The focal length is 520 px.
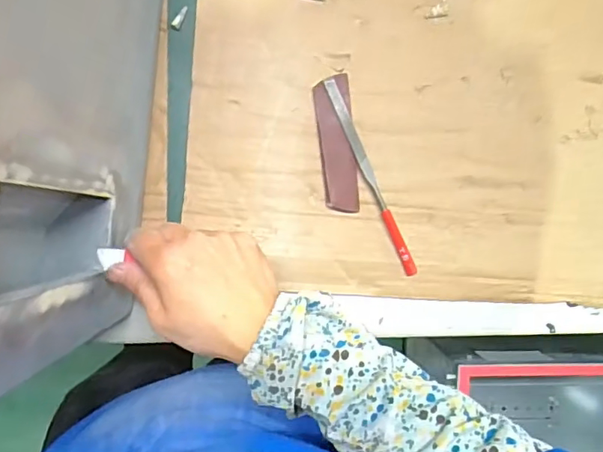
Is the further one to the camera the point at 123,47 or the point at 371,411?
the point at 123,47

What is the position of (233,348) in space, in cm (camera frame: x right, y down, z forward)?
(-4.1, 7.4, 31.8)

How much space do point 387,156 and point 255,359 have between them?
225 millimetres

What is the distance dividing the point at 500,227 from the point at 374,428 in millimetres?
242

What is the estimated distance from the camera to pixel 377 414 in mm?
300

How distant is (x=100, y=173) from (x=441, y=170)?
10.74 inches

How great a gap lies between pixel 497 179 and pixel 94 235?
0.330 m

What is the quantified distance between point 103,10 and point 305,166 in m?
0.198

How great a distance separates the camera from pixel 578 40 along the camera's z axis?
0.455 metres

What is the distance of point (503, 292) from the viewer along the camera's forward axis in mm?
458

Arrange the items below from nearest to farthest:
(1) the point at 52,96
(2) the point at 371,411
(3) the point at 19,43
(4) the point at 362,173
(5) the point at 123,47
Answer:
1. (3) the point at 19,43
2. (1) the point at 52,96
3. (2) the point at 371,411
4. (5) the point at 123,47
5. (4) the point at 362,173

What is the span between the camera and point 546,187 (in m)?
0.457

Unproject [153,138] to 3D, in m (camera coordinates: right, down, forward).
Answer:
(-0.121, -0.072, 0.439)

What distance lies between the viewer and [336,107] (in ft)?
1.428

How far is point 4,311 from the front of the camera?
229mm

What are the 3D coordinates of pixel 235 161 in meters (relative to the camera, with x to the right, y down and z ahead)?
(-0.055, -0.055, 0.445)

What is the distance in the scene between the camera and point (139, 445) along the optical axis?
359 millimetres

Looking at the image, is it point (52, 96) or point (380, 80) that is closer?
point (52, 96)

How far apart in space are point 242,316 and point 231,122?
0.189 meters

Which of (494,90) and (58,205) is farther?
(494,90)

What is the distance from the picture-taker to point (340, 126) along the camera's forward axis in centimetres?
43.6

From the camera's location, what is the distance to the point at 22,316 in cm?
24.6

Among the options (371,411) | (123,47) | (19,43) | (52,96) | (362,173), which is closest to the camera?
(19,43)
